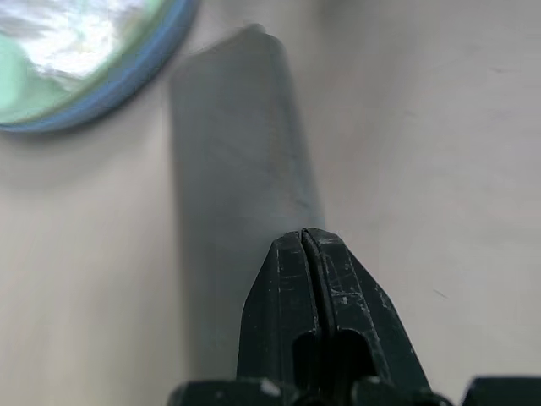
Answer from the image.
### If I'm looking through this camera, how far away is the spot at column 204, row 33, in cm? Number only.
18.9

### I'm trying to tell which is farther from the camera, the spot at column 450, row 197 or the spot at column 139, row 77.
spot at column 139, row 77

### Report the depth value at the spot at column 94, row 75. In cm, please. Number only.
18.1

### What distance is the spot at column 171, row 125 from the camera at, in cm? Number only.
17.1

